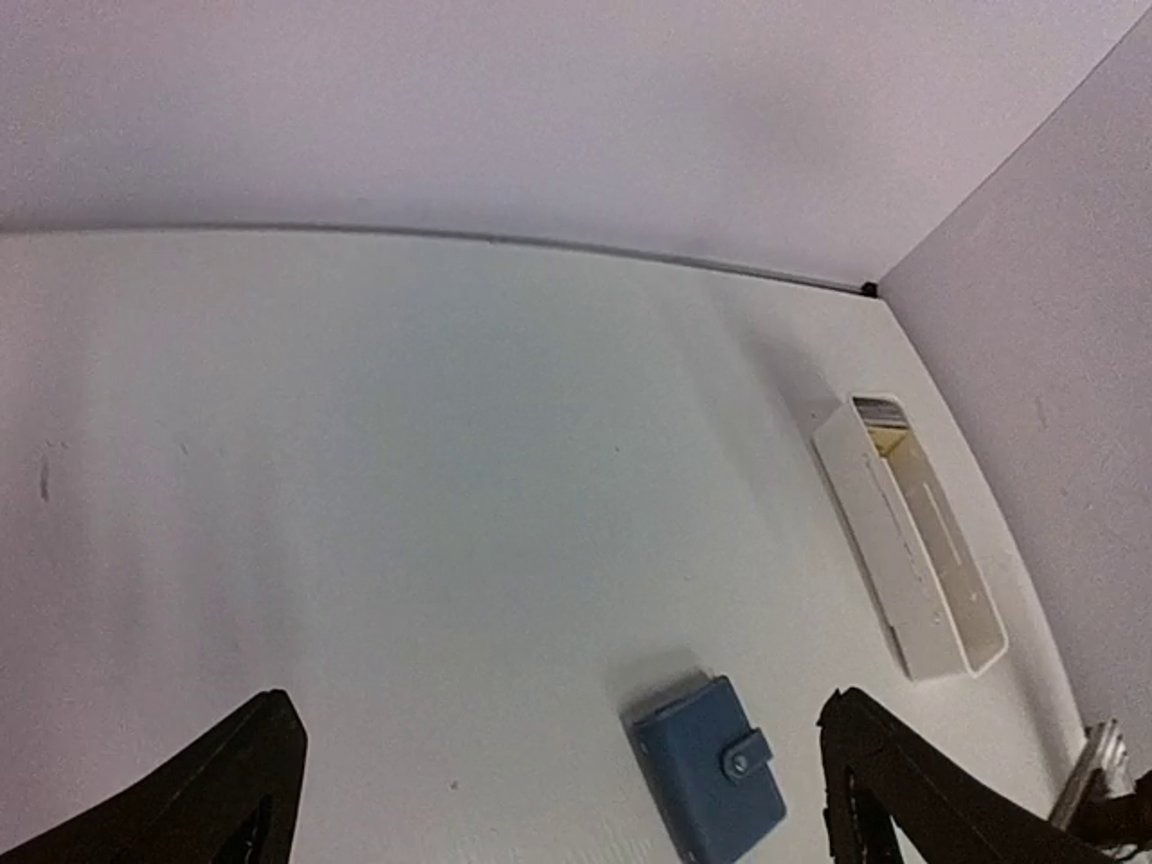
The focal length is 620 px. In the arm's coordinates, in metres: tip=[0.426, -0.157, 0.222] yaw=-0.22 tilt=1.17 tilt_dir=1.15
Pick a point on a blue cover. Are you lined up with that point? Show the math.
Blue cover: pixel (706, 756)
Where the gripper would land if it went straight down: (367, 792)
Gap right in the image ~ 0.181 m
Gap up in the image ~ 0.027 m
Image right, in the arm's axes = (cos(yaw), sin(yaw)) = (cos(-0.22), sin(-0.22)) = (0.976, -0.218)
Image up, in the arm's axes = (-sin(yaw), cos(yaw)) = (0.218, 0.976)
Move = gap right * image right + gap up * image up = 0.181 * (0.976, -0.218) + 0.027 * (0.218, 0.976) = (0.183, -0.013) m
New position = tip + move = (0.426, -0.157) + (0.183, -0.013) = (0.609, -0.170) m
Length of the move = sqrt(0.183**2 + (-0.013)**2) = 0.183 m
Lined up (within 0.02 m)? 0.183 >= 0.02, so no
